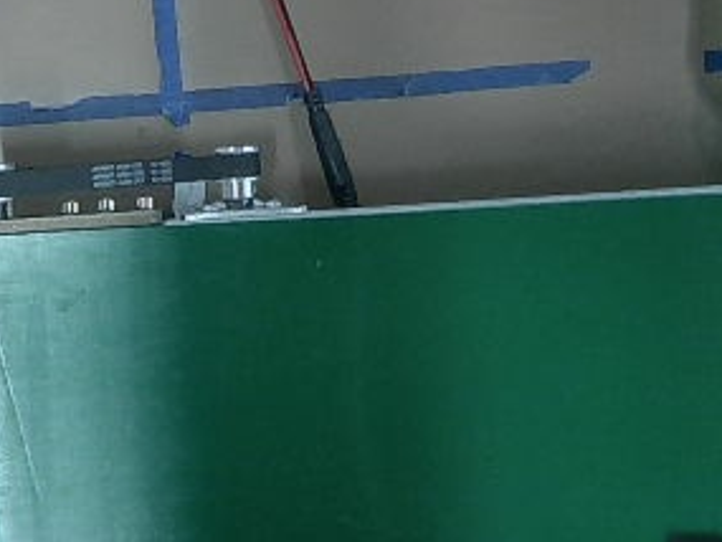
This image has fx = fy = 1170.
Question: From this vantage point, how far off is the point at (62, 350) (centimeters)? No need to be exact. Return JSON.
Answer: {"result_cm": 44}

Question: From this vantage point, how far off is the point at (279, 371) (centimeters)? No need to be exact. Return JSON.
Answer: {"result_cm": 45}

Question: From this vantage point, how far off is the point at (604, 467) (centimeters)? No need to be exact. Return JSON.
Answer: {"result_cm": 48}

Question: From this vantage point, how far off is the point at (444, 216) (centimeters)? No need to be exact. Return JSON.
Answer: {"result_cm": 46}

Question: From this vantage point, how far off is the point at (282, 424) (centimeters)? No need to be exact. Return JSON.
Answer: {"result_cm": 46}

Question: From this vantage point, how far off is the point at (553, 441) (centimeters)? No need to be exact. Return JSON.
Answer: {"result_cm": 47}

